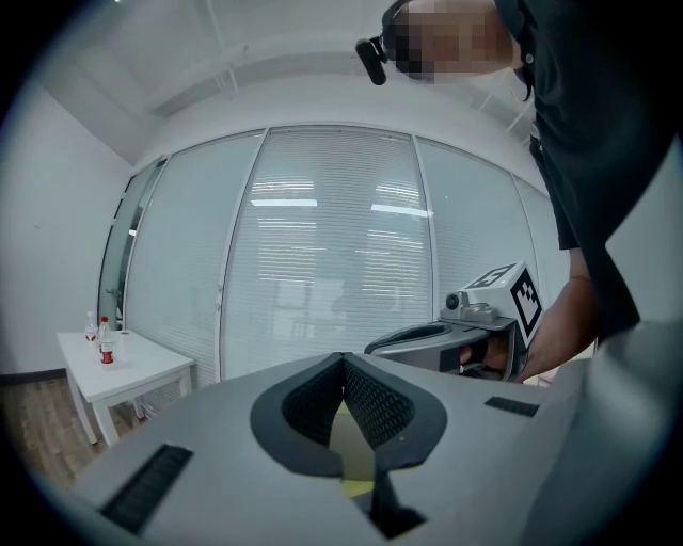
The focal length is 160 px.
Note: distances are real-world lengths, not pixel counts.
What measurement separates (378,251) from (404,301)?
28.7cm

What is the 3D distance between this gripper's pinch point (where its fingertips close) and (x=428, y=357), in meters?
0.071

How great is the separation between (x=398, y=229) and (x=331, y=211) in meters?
0.378

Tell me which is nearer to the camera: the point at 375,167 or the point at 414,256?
the point at 414,256

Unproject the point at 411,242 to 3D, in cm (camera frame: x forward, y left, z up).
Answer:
(82.5, -36.7, 17.3)

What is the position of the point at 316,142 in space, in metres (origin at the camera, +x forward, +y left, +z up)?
(0.937, 0.188, 0.929)

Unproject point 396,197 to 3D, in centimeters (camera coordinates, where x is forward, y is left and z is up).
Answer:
(87.1, -31.2, 45.2)

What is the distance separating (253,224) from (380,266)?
2.395 ft

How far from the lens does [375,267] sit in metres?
0.795

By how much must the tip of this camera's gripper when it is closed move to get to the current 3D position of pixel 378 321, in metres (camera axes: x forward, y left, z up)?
(0.641, -0.161, -0.174)

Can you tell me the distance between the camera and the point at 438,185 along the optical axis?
35.67 inches

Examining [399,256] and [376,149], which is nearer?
[399,256]

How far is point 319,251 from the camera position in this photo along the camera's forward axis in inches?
31.51

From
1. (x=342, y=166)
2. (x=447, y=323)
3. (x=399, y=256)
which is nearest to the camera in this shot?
(x=447, y=323)

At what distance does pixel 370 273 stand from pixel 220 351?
0.890 metres

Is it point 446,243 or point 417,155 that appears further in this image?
point 417,155

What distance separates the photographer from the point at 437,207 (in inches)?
34.32

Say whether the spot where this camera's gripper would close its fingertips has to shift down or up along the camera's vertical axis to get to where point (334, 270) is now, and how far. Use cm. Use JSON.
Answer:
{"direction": "up", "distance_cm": 7.4}

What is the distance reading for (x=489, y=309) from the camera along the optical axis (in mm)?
131

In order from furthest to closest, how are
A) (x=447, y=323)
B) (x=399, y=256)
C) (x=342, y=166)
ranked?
(x=342, y=166), (x=399, y=256), (x=447, y=323)

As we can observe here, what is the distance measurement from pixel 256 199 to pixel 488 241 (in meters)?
1.497

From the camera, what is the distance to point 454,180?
0.924 m

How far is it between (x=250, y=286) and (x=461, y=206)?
136.9cm

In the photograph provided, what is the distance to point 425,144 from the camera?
97.9 centimetres

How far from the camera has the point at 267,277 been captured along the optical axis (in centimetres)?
76.9

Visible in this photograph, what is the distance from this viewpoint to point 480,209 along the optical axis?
0.895 m

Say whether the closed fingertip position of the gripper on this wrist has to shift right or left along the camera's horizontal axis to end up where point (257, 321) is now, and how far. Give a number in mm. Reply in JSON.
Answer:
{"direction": "left", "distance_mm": 433}
